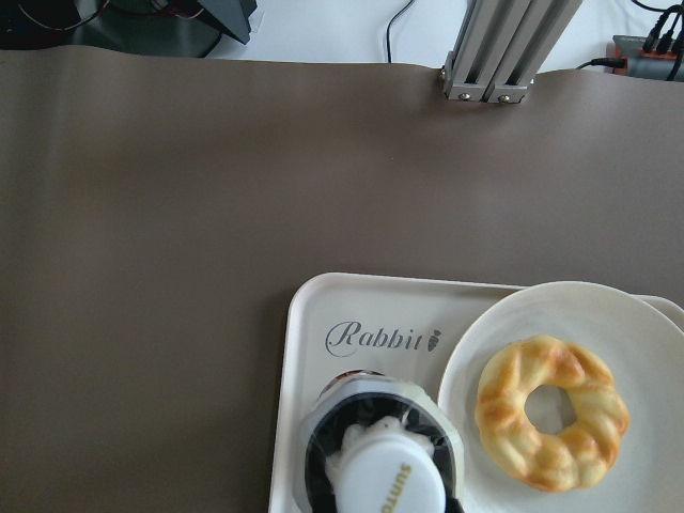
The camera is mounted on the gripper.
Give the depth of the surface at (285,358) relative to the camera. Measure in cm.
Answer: Roughly 36.6cm from the viewpoint.
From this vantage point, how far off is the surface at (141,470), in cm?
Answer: I'd estimate 36.3cm.
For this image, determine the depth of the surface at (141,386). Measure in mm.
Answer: The camera is 375mm from the surface at (141,386).
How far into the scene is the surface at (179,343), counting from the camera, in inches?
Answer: I'd say 15.0in.
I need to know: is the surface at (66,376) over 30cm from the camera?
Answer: yes
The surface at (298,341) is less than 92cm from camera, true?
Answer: yes
